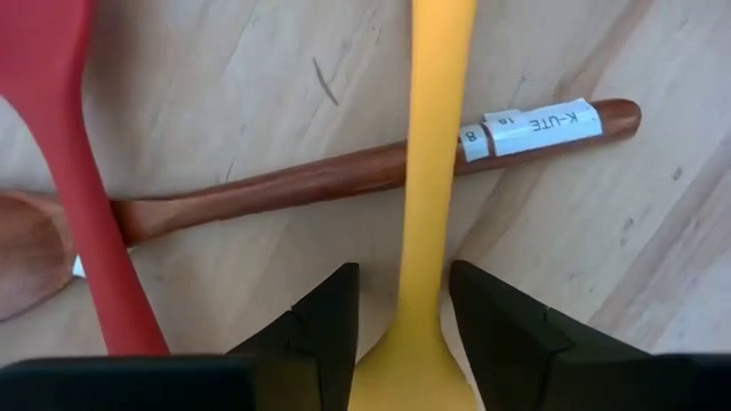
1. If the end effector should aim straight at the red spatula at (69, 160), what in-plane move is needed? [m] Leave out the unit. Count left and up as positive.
[0.081, 0.036]
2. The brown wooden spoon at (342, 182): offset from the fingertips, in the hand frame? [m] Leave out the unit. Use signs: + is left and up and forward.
[0.016, 0.031, -0.010]
